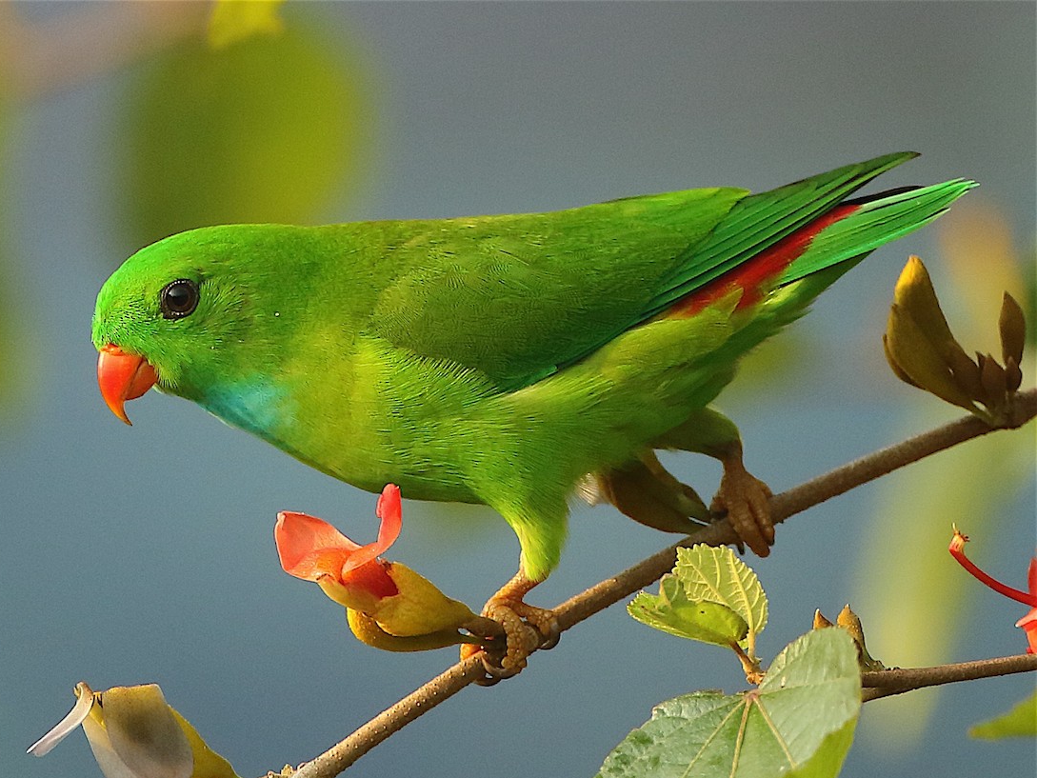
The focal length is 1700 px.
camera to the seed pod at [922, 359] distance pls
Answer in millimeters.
246
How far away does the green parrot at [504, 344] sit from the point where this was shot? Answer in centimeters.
29.0
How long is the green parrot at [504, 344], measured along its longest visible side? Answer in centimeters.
15.3
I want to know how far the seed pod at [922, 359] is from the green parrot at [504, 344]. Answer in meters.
0.074
